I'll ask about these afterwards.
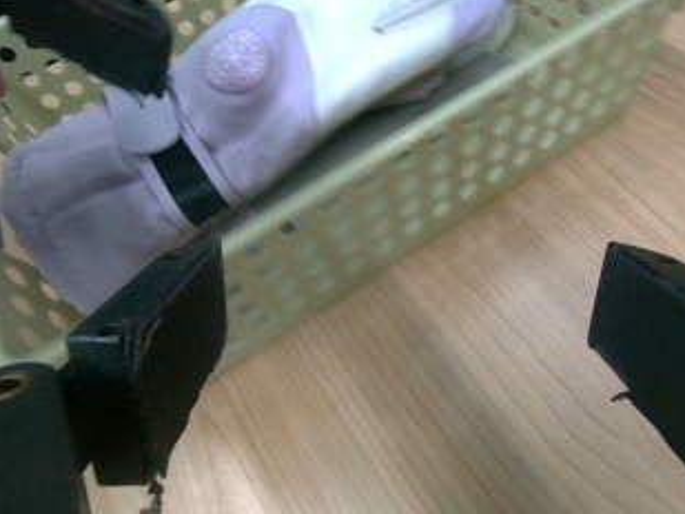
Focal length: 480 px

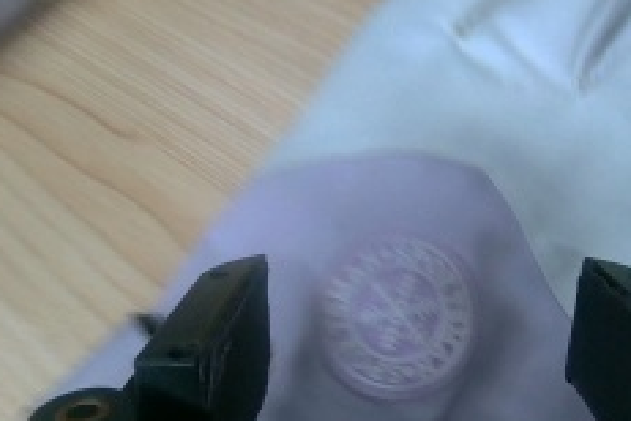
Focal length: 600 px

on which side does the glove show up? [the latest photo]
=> right
